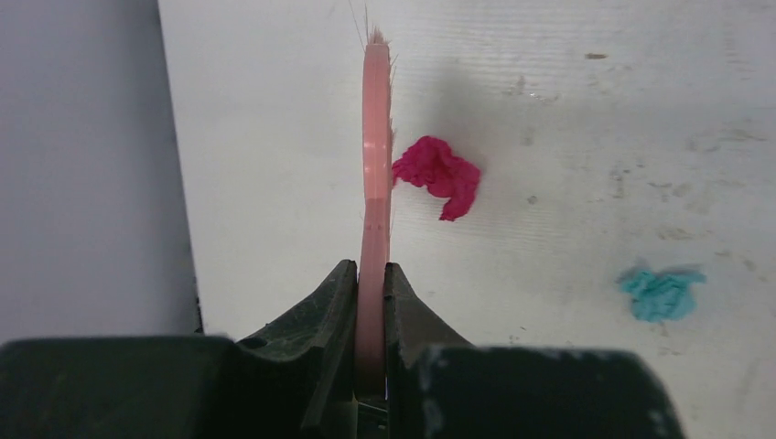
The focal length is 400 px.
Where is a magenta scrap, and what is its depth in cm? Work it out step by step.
Pixel: (437, 175)
Edge pixels: (405, 151), (472, 203)
Size in pixels = √((472 - 405)² + (203 - 151)²) = 85 px
True size ≈ 7.2 cm
Distance from the camera = focal length × true size / size in pixels = 400 × 7.2 / 85 = 33.9 cm
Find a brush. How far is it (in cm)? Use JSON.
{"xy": [374, 156], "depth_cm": 15.4}
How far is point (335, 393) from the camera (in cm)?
7.2
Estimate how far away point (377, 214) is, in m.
0.151
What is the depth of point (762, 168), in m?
0.259
